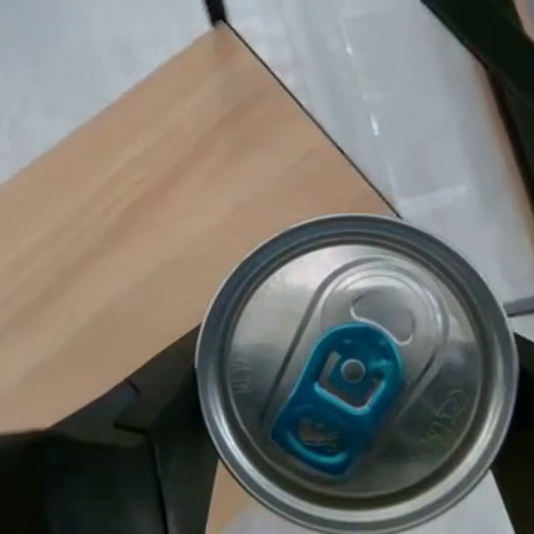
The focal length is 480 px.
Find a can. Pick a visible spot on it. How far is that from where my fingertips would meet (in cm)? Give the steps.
Where the fingertips would meet: at (344, 347), depth ≈ 10.9 cm
Can: at (358, 361), depth ≈ 7.8 cm
Ahead = object depth − fingertip depth = 7.8 − 10.9 = -3.1 cm
Right of the fingertips ≈ -0.1 cm
Down from the fingertips ≈ -0.3 cm
Distance = √(ahead² + right² + down²) = √((-3.1)² + (-0.1)² + (-0.3)²) = 3.1 cm
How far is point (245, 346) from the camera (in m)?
0.080
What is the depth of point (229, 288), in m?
0.082
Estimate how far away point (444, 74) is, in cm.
28.6
